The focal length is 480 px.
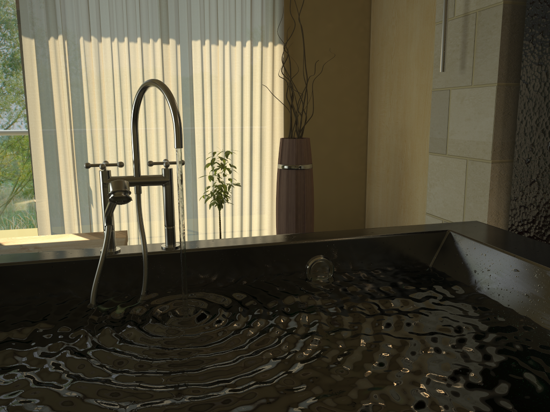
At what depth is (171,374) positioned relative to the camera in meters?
0.90

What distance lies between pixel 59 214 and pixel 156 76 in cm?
117

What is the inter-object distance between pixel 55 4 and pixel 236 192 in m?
1.72

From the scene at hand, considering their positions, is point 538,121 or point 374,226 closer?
point 538,121

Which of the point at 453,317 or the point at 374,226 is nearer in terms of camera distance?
the point at 453,317

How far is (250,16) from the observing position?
3.39 m

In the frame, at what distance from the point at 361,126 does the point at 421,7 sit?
104cm

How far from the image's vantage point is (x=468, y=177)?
210 centimetres

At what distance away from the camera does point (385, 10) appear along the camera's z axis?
3413mm

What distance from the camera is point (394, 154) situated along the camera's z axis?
3.39 metres

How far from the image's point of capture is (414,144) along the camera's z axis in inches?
123

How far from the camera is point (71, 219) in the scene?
10.8ft

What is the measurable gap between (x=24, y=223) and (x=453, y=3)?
3.09 meters

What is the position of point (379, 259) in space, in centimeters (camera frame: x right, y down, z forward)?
(33, 19, 149)

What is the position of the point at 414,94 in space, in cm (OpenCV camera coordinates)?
(91, -68, 309)

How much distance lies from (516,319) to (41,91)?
3075 mm

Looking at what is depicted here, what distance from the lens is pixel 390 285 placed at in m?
1.36

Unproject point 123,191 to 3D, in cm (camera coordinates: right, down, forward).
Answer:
(-35, -2, 110)

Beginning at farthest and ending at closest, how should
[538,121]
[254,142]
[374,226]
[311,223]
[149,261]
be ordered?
[374,226], [254,142], [311,223], [538,121], [149,261]

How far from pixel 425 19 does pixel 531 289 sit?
87.8 inches

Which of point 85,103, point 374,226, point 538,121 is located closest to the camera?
point 538,121

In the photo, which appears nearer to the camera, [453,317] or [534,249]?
[453,317]

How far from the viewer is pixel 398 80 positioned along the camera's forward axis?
3280 millimetres
